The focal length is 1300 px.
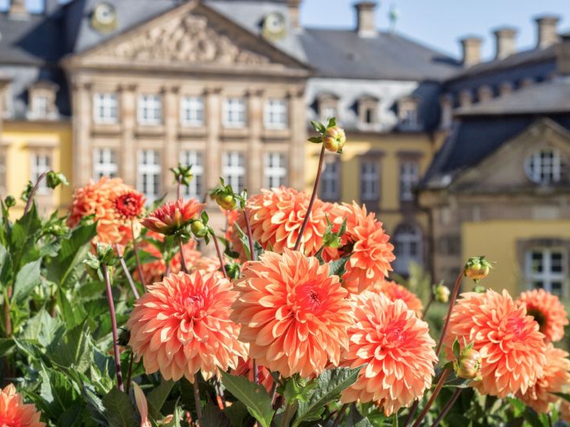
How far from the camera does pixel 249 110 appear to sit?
143ft

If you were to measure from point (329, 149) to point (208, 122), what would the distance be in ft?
134

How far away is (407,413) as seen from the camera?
381 cm

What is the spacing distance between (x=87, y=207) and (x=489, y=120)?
16560mm

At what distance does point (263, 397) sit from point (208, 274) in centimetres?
30

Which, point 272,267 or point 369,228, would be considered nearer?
point 272,267

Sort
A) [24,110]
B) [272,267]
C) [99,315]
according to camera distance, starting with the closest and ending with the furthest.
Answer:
[272,267]
[99,315]
[24,110]

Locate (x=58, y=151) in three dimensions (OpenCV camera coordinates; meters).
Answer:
(-7.23, -1.98, 41.71)

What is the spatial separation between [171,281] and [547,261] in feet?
57.9

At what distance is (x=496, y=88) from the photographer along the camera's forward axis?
44049 millimetres

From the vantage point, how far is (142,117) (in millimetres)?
42710

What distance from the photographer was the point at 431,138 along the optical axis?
4648cm

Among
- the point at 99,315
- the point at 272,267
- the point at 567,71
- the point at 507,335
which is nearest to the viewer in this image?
the point at 272,267

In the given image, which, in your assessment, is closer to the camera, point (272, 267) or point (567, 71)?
point (272, 267)

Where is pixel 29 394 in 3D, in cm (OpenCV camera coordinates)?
(-56, 40, 286)

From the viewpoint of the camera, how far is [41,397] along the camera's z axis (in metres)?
2.87

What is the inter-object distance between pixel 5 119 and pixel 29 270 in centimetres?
3909

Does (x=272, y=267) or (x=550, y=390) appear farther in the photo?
(x=550, y=390)

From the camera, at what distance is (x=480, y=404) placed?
3.85 metres

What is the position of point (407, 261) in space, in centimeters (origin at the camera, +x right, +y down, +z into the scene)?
(430, 168, 4586)

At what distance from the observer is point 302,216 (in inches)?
113

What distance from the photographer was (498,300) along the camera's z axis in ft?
9.68

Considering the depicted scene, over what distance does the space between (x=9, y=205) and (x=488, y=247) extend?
1660 centimetres
